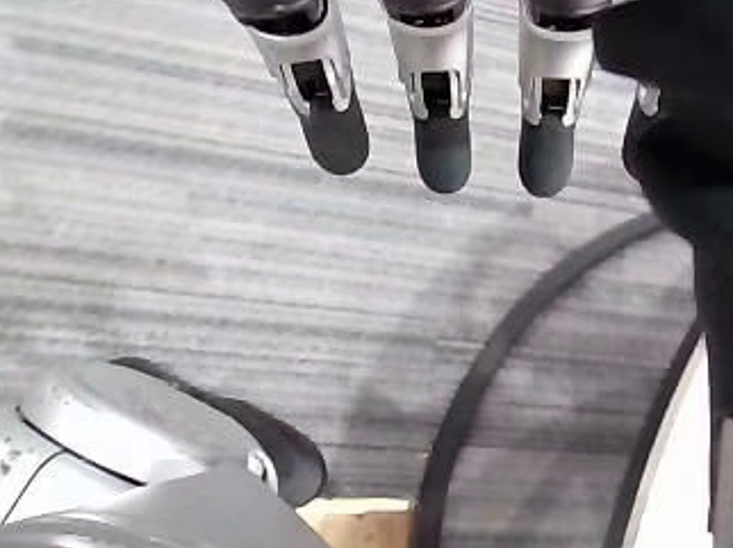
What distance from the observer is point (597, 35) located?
68mm

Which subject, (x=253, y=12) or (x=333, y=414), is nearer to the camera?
(x=253, y=12)

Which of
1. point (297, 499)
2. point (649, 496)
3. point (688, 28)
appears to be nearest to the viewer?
point (688, 28)

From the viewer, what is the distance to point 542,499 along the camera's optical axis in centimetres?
57.3

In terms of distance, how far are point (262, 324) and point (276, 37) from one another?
0.446 m

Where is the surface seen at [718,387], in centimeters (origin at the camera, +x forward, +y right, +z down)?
(6.6, 3.7, 1.2)

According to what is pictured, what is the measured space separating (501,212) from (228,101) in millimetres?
239

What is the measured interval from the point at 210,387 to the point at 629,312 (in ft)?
1.210

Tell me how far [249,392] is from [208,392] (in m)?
0.030

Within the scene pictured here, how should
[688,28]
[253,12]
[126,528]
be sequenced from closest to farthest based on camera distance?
1. [688,28]
2. [253,12]
3. [126,528]

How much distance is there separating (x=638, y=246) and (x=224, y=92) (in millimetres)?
380

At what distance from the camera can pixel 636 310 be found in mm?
610

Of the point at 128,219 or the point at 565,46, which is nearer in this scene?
the point at 565,46

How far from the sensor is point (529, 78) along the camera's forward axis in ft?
0.565

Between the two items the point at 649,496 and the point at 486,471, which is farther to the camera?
the point at 486,471

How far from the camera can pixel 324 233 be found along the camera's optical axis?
596 mm

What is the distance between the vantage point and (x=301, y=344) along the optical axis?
58.0 centimetres

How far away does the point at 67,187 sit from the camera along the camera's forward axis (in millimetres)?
585

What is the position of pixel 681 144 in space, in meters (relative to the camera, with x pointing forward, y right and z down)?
(0.059, 0.028, -0.012)

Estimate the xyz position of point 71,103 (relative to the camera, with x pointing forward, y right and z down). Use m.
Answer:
(0.595, -0.213, -0.124)

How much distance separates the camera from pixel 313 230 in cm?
59.6

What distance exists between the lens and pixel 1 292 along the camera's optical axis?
22.43 inches

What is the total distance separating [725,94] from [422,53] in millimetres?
117
